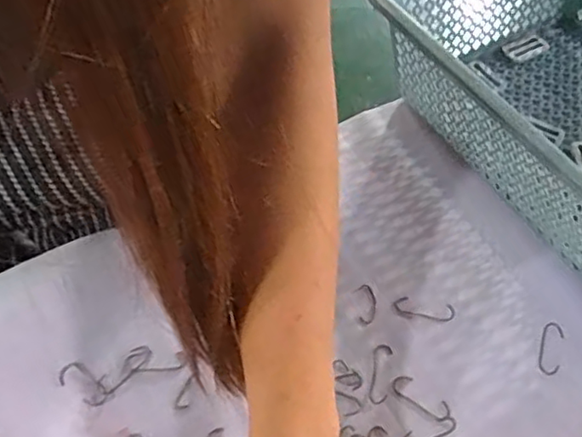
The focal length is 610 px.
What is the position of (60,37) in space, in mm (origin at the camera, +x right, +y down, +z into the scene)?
(-105, -84, 307)

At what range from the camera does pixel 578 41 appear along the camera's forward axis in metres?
0.61

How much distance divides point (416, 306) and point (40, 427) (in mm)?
268

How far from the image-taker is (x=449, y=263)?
1.546 feet

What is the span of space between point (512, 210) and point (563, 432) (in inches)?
7.10

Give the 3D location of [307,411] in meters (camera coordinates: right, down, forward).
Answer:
(0.009, 0.096, 0.306)

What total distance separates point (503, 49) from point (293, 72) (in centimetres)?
40.6

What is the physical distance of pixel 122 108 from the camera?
30.7 centimetres

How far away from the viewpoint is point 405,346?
43.7 centimetres

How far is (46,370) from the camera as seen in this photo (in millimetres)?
455

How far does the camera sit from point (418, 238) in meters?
0.49

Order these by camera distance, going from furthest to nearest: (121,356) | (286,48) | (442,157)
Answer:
1. (442,157)
2. (121,356)
3. (286,48)

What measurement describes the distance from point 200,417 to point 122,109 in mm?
218

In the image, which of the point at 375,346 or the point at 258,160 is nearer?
the point at 258,160

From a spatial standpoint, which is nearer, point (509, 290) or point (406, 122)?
point (509, 290)

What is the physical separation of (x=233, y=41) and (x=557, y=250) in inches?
12.35

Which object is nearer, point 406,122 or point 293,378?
point 293,378

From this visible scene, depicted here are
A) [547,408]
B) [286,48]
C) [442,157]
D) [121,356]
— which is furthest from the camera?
[442,157]

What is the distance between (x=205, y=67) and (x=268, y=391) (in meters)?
0.16

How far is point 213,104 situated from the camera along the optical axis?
29.1cm

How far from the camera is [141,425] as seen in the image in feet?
1.38

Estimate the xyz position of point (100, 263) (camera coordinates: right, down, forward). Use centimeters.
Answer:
(-13.9, 3.4, 48.5)

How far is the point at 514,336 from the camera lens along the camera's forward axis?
0.43 m
